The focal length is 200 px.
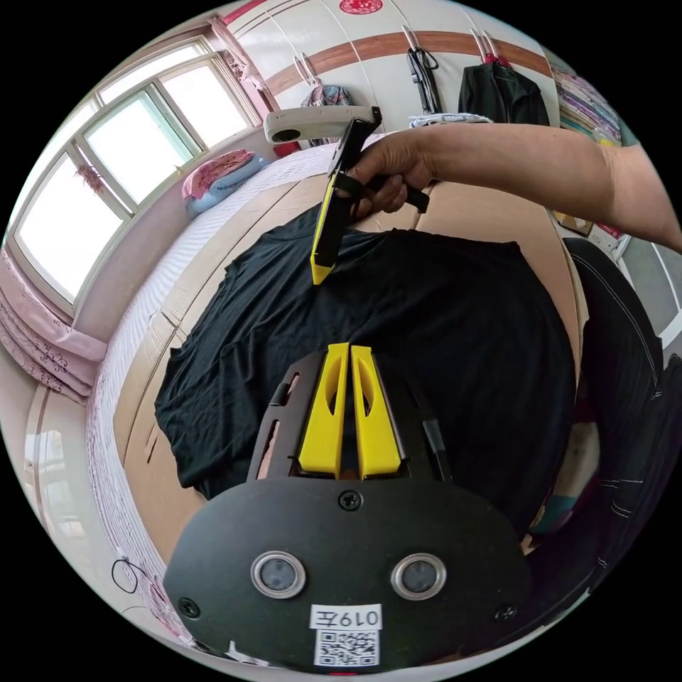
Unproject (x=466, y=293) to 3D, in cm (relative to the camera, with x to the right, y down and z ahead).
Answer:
(16.6, -7.1, 23.5)

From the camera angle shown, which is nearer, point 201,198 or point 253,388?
point 253,388

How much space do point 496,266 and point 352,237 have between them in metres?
0.261

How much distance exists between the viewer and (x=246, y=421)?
26.9 centimetres

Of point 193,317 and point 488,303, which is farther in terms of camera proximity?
point 193,317

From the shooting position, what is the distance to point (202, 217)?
1252 mm

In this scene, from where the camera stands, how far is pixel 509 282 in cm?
21.9

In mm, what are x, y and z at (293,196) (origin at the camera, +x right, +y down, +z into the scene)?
(-189, -570, 628)

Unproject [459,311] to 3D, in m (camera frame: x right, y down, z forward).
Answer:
(0.150, -0.044, 0.230)

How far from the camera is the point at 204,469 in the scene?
24.1 cm

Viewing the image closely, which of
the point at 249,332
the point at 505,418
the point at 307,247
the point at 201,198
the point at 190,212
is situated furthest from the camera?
the point at 190,212

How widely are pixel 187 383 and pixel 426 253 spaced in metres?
0.538

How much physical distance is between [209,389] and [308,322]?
0.236 m

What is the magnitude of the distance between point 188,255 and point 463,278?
130.4 centimetres

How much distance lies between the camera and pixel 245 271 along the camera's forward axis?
0.463 meters

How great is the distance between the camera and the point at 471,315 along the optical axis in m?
0.224

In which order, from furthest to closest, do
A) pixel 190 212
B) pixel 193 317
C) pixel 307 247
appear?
pixel 190 212 > pixel 193 317 > pixel 307 247

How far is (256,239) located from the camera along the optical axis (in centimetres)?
55.3

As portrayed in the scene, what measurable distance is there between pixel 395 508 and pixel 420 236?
34.9 cm

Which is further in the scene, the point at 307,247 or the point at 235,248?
the point at 235,248

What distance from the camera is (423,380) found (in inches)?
8.48

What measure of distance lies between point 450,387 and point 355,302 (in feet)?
0.560

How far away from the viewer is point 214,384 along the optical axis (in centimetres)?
32.6
